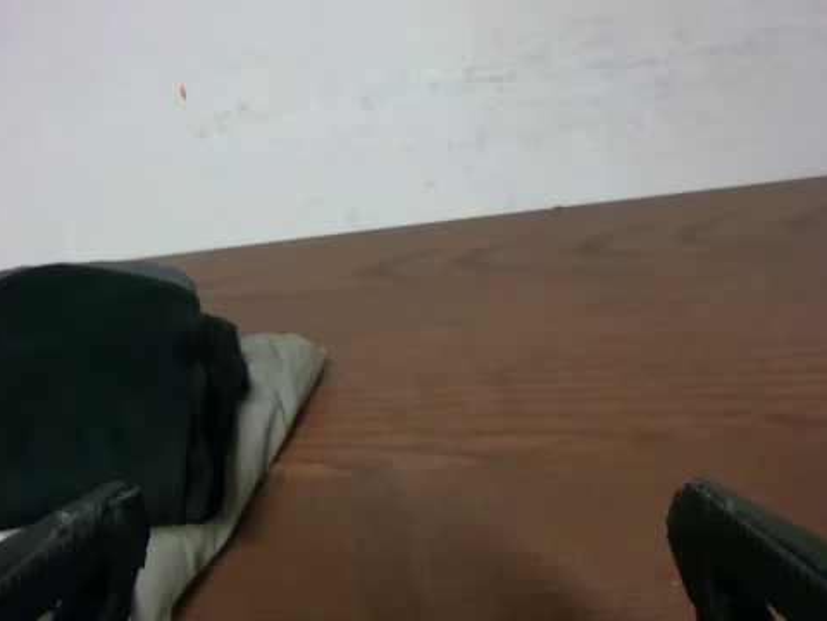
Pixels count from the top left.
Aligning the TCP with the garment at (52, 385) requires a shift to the left.
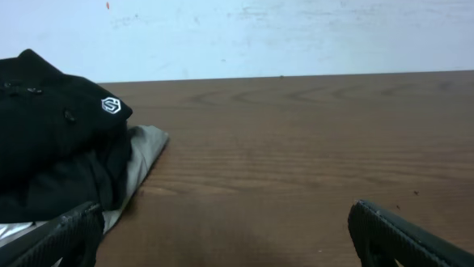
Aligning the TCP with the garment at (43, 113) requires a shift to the left.
